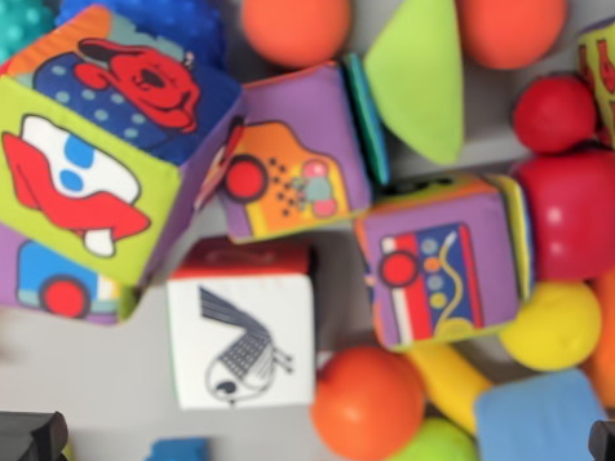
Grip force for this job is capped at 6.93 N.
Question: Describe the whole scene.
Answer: Soft picture cubes, round toys and other colorful pieces are scattered over a pale grey surface. The cubes have cartoon-like drawings on their sides, including a black and white bird. Dark gripper tips show at the lower left and right edges.

Question: Checking: how far is the green cone near (420, 60) from my camera right now? [centimeters] Just the number.
Answer: 32.7

Question: Looking at this photo, what's the depth of the bird drawing near (239, 337)? [centimeters] Just the number.
Answer: 36.1

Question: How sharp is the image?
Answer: It is rather soft and blurry, though the main drawings can still be made out.

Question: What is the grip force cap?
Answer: 6.93 N

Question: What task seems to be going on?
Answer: Probably picking up or sorting toys

